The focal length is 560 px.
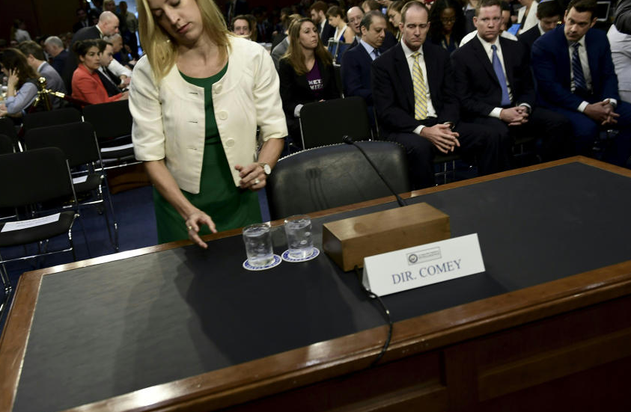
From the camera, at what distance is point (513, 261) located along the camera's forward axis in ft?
4.29

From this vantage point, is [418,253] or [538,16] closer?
[418,253]

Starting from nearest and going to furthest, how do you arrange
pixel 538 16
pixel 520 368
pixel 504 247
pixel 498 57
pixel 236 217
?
pixel 520 368
pixel 504 247
pixel 236 217
pixel 498 57
pixel 538 16

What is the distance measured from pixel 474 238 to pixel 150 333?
731 mm

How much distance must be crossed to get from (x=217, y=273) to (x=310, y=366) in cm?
49

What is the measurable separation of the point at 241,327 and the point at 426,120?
272cm

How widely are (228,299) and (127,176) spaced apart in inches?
172

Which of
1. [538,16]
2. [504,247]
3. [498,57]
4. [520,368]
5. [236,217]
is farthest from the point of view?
[538,16]

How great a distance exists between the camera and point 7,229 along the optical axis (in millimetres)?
3210

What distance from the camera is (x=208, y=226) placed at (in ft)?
5.64

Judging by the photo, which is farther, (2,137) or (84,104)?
(84,104)

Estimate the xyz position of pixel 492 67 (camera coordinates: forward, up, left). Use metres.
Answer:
(3.71, 0.92, -1.17)

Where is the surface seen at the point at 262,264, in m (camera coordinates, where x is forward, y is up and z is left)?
(1.42, -0.15, 0.13)

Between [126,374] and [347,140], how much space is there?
2.92 feet

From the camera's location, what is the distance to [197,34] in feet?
5.37

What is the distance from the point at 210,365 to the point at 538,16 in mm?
4444

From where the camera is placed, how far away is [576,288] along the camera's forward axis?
115cm

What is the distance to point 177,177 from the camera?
180cm

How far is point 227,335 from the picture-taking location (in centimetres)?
113

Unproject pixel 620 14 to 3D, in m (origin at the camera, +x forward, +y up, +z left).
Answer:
(2.62, 0.90, -1.44)

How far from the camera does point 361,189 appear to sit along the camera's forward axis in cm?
198

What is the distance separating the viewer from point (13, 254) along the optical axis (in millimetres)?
4102
